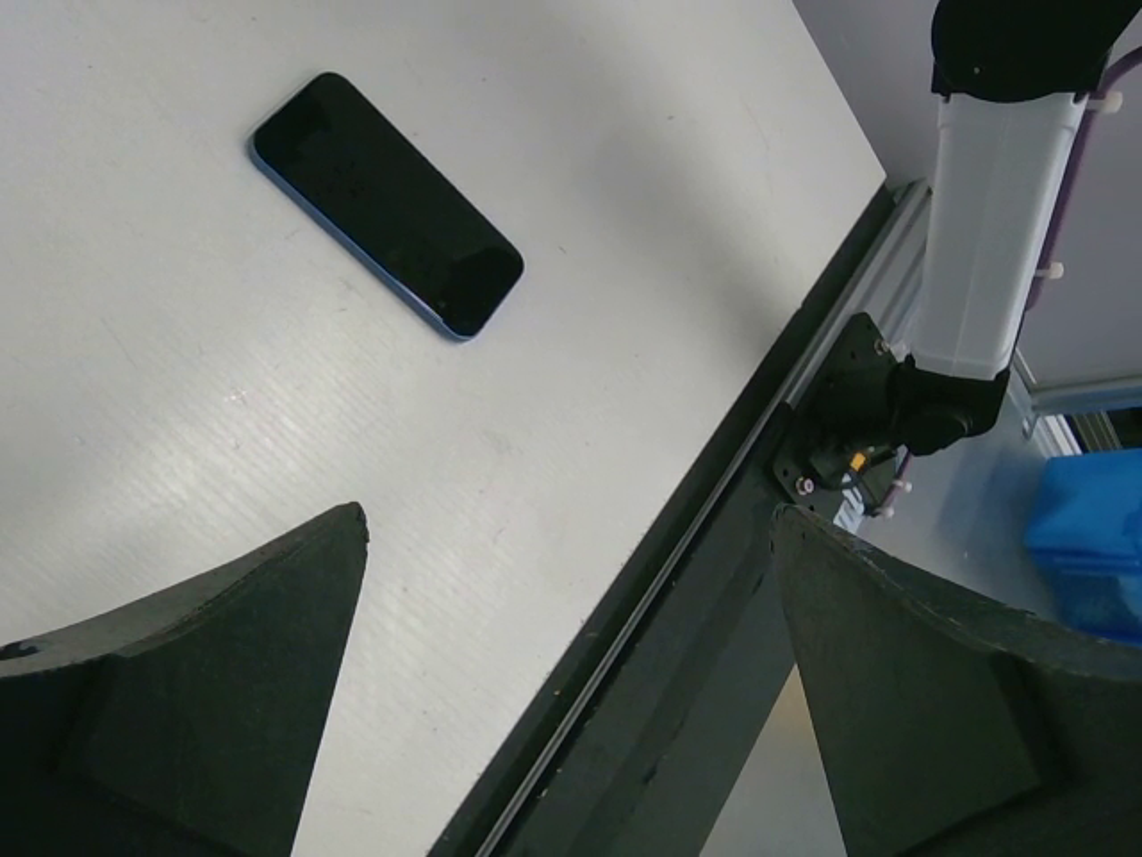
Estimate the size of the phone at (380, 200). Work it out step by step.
Real size ≈ 14.4 cm
Endpoints: (286, 106), (491, 311)
Size in pixels = √((491 − 286)² + (311 − 106)²) = 290 px
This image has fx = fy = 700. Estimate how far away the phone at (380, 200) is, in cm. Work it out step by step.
Depth = focal length × real size ÷ size in pixels = 700 × 14.4 ÷ 290 = 34.8 cm
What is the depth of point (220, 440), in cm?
31.8
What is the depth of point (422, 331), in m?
0.38
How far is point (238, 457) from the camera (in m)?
0.32
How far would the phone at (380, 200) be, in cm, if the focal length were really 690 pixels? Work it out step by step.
Depth = focal length × real size ÷ size in pixels = 690 × 14.4 ÷ 290 = 34.3 cm
